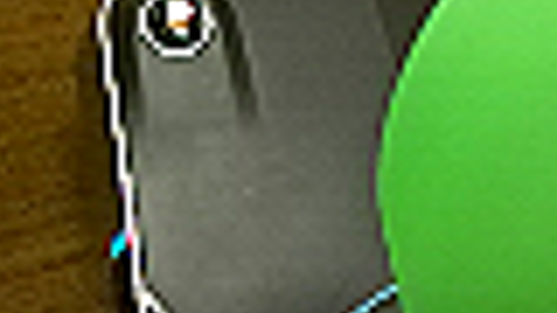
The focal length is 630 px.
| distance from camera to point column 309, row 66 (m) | 0.497 |
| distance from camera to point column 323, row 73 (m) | 0.497 |
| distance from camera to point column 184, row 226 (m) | 0.437 |
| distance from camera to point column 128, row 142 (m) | 0.452 |
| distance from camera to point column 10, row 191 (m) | 0.730 |
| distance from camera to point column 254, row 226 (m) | 0.445 |
